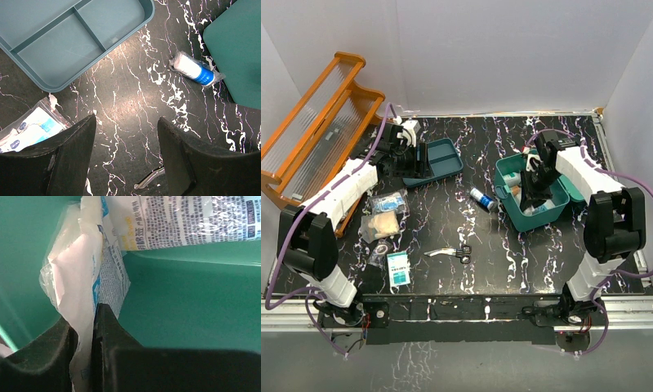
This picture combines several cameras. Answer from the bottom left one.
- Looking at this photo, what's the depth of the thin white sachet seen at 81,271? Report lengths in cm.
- About 11.2 cm.
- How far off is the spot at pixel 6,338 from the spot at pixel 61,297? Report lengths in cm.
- About 3.0 cm.
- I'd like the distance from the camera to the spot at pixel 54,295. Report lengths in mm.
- About 110 mm.
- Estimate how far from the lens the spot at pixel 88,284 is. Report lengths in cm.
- About 11.4 cm.
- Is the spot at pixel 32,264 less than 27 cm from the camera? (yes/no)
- Yes.
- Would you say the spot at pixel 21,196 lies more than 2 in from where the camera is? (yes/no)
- Yes.
